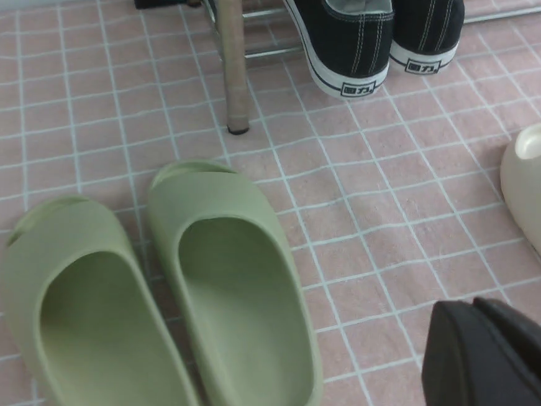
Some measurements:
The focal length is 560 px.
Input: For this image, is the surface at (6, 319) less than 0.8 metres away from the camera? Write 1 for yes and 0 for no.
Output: 1
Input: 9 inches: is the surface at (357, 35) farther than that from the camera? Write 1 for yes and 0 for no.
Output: 1
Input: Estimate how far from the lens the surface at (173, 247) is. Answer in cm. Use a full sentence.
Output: The range from the camera to the surface at (173, 247) is 42.1 centimetres.
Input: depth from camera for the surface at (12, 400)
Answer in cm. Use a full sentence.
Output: The camera is separated from the surface at (12, 400) by 42.0 centimetres.
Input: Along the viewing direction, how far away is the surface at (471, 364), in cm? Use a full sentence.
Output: In camera coordinates, the surface at (471, 364) has a depth of 9.3 centimetres.
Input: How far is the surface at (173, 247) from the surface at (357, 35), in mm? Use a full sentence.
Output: The surface at (357, 35) lies at a distance from the surface at (173, 247) of about 234 millimetres.
